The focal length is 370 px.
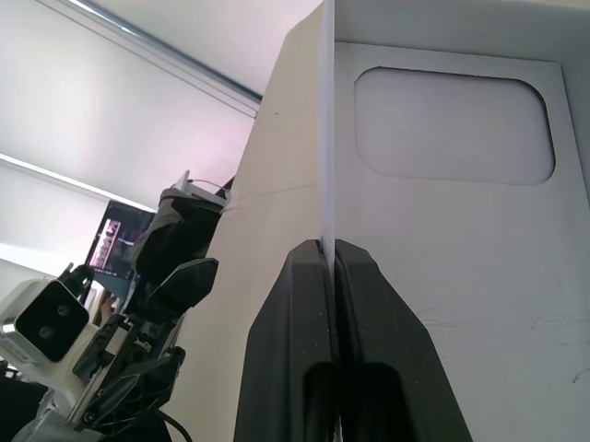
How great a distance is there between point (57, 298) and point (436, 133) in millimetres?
239

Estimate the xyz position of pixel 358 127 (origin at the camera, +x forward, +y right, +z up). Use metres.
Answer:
(0.142, 0.027, 0.037)

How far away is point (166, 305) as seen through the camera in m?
0.26

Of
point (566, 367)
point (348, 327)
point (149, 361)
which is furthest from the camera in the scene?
point (149, 361)

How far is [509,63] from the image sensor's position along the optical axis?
158 mm

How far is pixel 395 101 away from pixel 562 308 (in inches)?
3.85

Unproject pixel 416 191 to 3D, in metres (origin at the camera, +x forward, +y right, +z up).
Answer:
(0.137, 0.048, 0.011)

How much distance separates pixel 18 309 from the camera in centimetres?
21.2

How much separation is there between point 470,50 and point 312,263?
5.38 inches

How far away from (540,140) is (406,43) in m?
0.07

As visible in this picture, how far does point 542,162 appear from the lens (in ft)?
0.49

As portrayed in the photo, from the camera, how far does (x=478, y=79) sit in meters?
0.16

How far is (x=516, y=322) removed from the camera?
122 mm

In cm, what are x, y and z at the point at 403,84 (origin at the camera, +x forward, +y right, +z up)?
(14.8, 4.7, 5.6)

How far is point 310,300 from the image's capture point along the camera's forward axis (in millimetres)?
68

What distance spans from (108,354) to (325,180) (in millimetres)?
213

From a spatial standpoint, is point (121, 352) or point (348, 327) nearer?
point (348, 327)

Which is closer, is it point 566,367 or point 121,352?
point 566,367

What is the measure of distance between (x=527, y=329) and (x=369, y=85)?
0.352ft

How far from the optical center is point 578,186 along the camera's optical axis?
14.7 centimetres

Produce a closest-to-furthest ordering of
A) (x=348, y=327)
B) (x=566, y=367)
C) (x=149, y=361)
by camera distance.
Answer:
(x=348, y=327)
(x=566, y=367)
(x=149, y=361)

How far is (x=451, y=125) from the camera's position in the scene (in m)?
0.15

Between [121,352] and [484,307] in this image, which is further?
[121,352]
